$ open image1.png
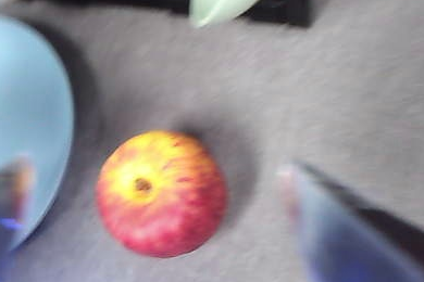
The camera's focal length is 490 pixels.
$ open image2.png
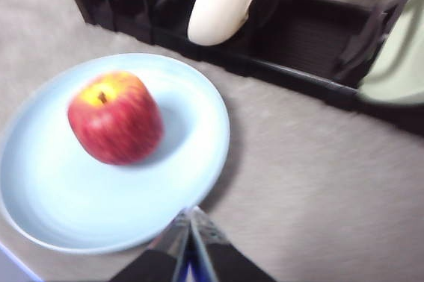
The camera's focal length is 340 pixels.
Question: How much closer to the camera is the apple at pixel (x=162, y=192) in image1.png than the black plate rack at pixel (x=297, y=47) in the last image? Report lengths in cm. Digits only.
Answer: 8.0

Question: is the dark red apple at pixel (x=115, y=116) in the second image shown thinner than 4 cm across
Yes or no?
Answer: no

